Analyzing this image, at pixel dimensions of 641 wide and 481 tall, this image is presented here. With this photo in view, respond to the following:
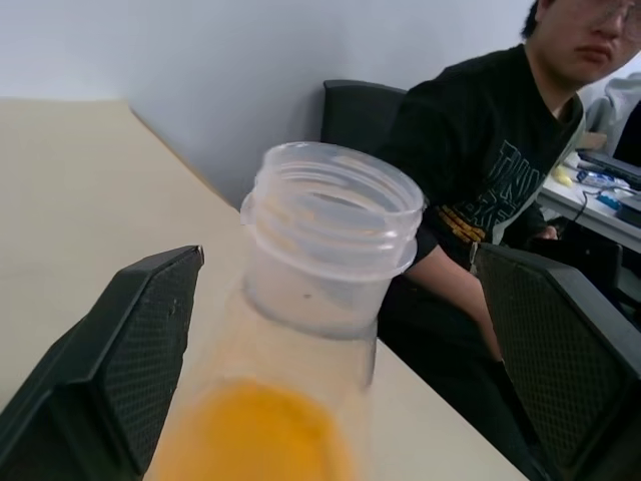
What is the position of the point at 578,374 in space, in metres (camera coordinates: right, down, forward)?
(0.043, 0.022, 0.064)

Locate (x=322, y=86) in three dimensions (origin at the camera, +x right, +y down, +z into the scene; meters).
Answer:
(0.019, -0.328, 0.838)

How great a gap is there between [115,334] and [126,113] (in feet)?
2.19

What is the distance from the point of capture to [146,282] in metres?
0.07

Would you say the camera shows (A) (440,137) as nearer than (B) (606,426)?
No

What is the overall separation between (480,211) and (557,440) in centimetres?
82.8

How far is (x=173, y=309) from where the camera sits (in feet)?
0.26

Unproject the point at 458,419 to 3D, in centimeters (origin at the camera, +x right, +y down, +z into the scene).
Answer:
(9.4, 11.6, 25.4)

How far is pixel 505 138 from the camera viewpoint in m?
0.77

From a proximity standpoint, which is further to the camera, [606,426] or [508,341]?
[508,341]

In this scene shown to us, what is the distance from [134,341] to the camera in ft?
0.21

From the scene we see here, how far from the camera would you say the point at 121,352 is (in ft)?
0.20

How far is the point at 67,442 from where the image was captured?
56mm

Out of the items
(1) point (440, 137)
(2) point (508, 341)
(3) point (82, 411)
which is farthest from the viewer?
(1) point (440, 137)

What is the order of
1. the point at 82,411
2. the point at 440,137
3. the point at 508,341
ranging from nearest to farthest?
the point at 82,411 → the point at 508,341 → the point at 440,137

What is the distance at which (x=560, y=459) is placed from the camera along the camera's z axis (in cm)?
6.6

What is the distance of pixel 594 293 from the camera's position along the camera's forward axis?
0.07 meters

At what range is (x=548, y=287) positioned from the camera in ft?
0.23

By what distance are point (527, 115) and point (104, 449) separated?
891 millimetres

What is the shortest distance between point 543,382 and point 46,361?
8.3cm
